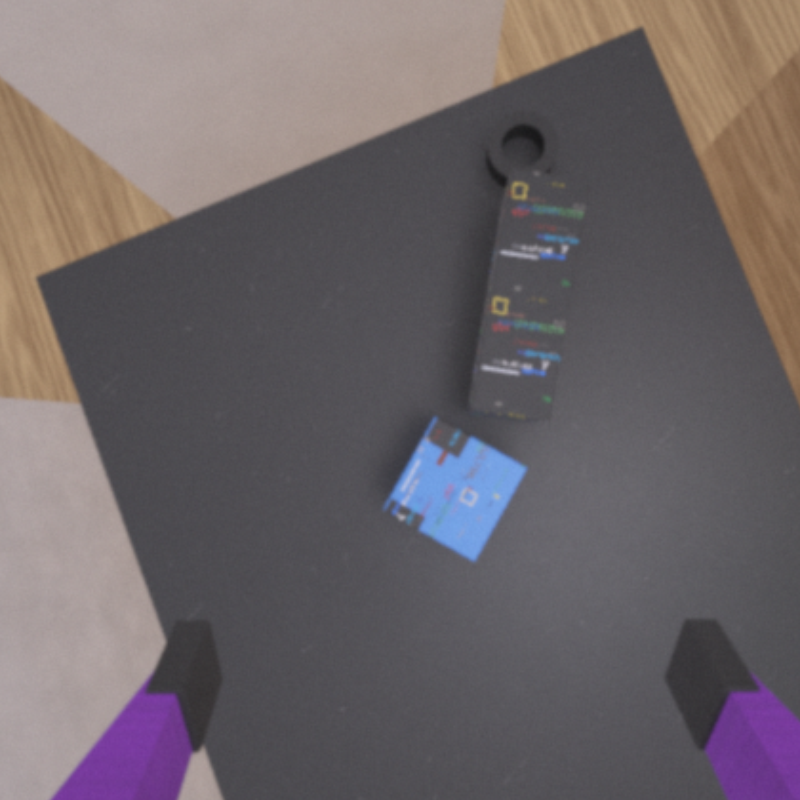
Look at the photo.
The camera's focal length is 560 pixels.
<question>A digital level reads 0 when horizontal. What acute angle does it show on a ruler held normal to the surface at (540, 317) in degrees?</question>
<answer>90°.</answer>
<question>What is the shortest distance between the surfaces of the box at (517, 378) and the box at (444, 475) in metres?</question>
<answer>0.015 m.</answer>
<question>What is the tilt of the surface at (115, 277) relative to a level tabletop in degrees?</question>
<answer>0°.</answer>
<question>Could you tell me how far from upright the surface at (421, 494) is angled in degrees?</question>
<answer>90°.</answer>
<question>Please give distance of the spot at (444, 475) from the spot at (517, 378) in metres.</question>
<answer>0.081 m.</answer>
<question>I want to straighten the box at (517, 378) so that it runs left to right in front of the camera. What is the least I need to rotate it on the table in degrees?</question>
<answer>80°.</answer>
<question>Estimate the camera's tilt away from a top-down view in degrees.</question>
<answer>5°.</answer>
